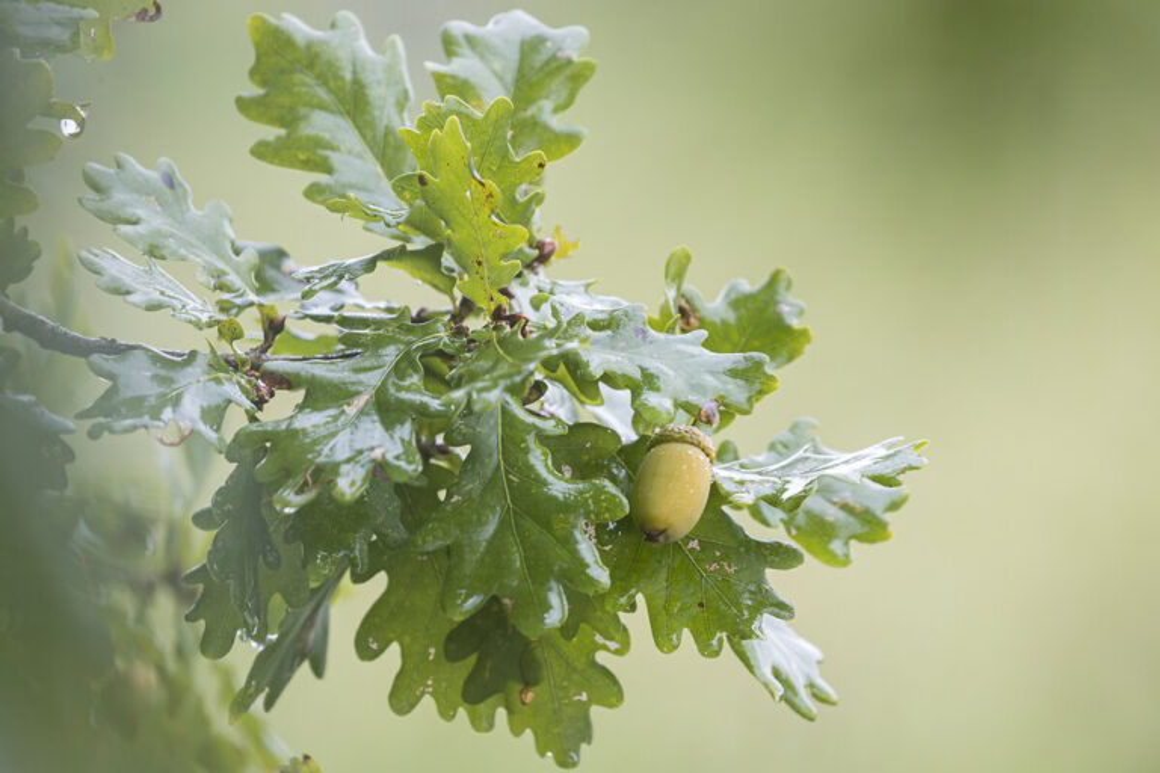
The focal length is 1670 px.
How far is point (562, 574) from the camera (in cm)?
36.9
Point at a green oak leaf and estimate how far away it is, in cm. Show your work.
Location: (644, 355)
Endpoints: (514, 301), (755, 400)
Apparent size = sqrt((755 - 514)^2 + (400 - 301)^2) = 261 px
Real size: about 6.0 cm
Distance = focal length * real size / apparent size = 1670 * 6.0 / 261 = 38.4 cm
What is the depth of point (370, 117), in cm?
44.8
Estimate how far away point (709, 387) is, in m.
0.38
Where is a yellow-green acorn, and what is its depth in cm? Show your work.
Location: (672, 483)
Endpoints: (654, 541), (691, 428)
Apparent size = sqrt((691 - 654)^2 + (541 - 428)^2) = 119 px
Real size: about 2.7 cm
Distance = focal length * real size / apparent size = 1670 * 2.7 / 119 = 37.9 cm
